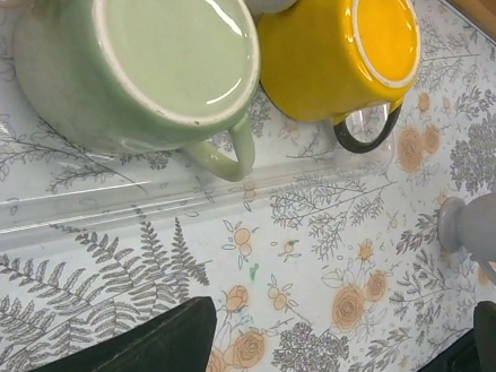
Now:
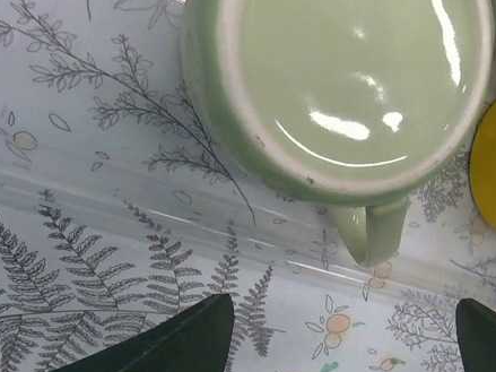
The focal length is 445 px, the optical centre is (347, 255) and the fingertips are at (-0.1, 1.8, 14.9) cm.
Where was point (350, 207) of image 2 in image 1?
[221, 133]
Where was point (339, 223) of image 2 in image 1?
[205, 163]
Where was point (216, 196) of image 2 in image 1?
[111, 189]
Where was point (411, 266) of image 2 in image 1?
[264, 172]
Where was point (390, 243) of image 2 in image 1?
[250, 150]
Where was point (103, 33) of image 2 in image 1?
out of view
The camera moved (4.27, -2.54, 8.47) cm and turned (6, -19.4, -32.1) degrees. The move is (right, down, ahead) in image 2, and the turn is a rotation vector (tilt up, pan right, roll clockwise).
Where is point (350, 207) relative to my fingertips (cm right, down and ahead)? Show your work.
In image 1: (221, 133)
Lens distortion: small
Without the rotation = (221, 133) rotated by (-6, 19.4, 32.1) degrees = (436, 176)
Disparity in x = 436 − 350 = 86 px
Pixels from centre = 436 − 347 = 89 px
Depth = (focal length × move right − pixels from centre × move ahead) ÷ disparity = (445 × 4.27 − 89 × 8.47) ÷ 86 = (1900.15 − 753.83) ÷ 86 = 1146.32 ÷ 86 = 13.3 cm
Right of the camera = (x − centre x) × depth ÷ focal length = (350 − 347) × 13.3 ÷ 445 = 0.1 cm
Down from the camera = (y − centre y) × depth ÷ focal length = (207 − 255) × 13.3 ÷ 445 = -1.4 cm
From the fingertips = (right, down, depth) − fingertips = (0.1, -1.4, 13.3) − (-0.1, 1.8, 14.9) = (0.2, -3.2, -1.6) cm
Is that point where the fingertips would close? no
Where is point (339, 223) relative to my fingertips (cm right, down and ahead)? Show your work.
In image 1: (205, 163)
Lens distortion: small
Without the rotation = (205, 163) rotated by (-6, 19.4, 32.1) degrees = (408, 193)
Disparity in x = 408 − 339 = 69 px
Pixels from centre = 408 − 347 = 61 px
Depth = (focal length × move right − pixels from centre × move ahead) ÷ disparity = (445 × 4.27 − 61 × 8.47) ÷ 69 = (1900.15 − 516.67) ÷ 69 = 1383.48 ÷ 69 = 20.1 cm
Right of the camera = (x − centre x) × depth ÷ focal length = (339 − 347) × 20.1 ÷ 445 = -0.4 cm
Down from the camera = (y − centre y) × depth ÷ focal length = (223 − 255) × 20.1 ÷ 445 = -1.4 cm
From the fingertips = (right, down, depth) − fingertips = (-0.4, -1.4, 20.1) − (-0.1, 1.8, 14.9) = (-0.3, -3.2, 5.2) cm
Is that point where the fingertips would close? no
